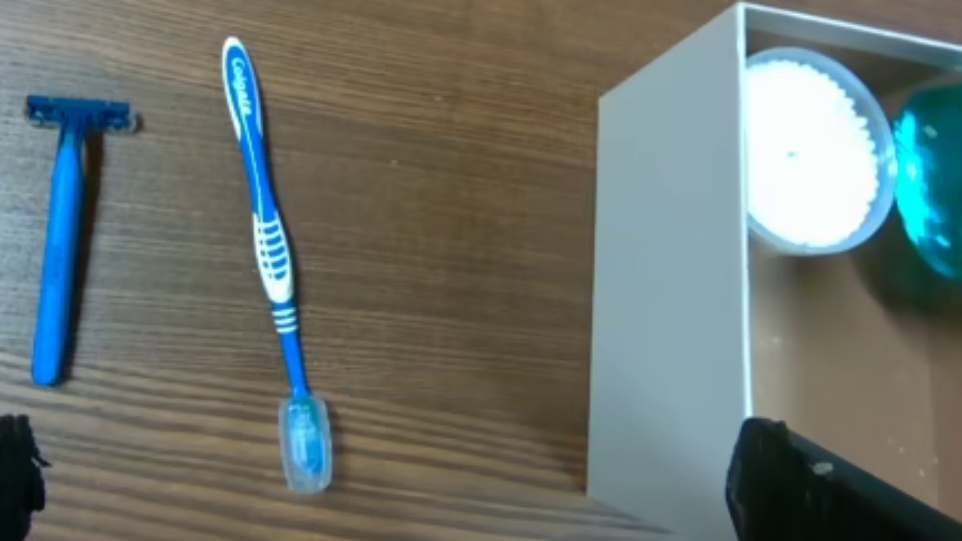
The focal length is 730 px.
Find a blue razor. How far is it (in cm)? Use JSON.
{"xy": [81, 116], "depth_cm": 28.7}
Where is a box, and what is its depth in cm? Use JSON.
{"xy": [927, 372], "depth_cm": 35.4}
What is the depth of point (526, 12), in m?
0.352
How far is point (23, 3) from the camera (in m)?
0.304
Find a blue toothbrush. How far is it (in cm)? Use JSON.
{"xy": [303, 417], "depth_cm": 27.7}
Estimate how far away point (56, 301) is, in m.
0.271
